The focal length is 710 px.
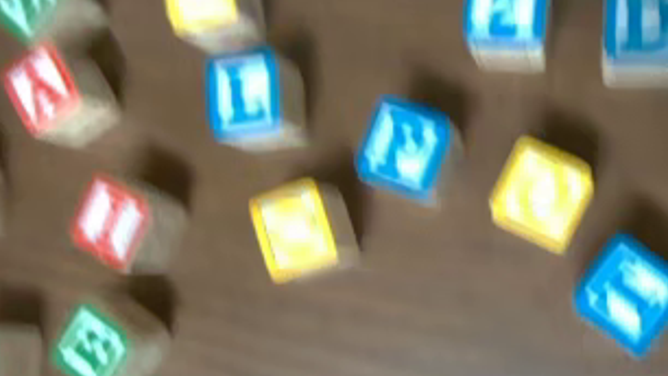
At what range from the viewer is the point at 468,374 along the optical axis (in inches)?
11.13

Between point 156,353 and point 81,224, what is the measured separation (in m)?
0.064

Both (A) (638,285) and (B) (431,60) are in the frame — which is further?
(B) (431,60)

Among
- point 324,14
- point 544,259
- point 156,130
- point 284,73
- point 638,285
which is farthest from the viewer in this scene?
point 156,130

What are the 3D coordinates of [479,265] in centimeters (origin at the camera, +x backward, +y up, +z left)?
(-28.6, -3.2, -6.0)

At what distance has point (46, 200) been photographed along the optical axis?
1.188 feet

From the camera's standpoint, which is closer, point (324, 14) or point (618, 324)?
point (618, 324)

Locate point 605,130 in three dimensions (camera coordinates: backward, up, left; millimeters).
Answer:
(-274, 23, -109)

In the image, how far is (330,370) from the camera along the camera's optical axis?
0.304 metres

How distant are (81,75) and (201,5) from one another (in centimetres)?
6.9

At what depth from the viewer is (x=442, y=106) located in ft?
0.981

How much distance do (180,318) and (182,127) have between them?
8.7 cm

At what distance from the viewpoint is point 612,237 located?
0.269 m

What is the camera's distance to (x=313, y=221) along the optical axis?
28.1 cm

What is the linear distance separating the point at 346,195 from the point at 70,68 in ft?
0.437

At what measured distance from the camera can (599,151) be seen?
27.4cm

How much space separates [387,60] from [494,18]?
0.192 ft

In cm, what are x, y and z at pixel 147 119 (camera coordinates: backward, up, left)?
(-34.8, 3.1, 8.5)

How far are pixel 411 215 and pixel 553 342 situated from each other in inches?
3.10

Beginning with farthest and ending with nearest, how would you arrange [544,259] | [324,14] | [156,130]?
1. [156,130]
2. [324,14]
3. [544,259]

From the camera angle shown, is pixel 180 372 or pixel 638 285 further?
pixel 180 372

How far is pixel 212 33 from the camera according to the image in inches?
12.53

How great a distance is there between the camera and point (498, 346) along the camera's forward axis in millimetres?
280
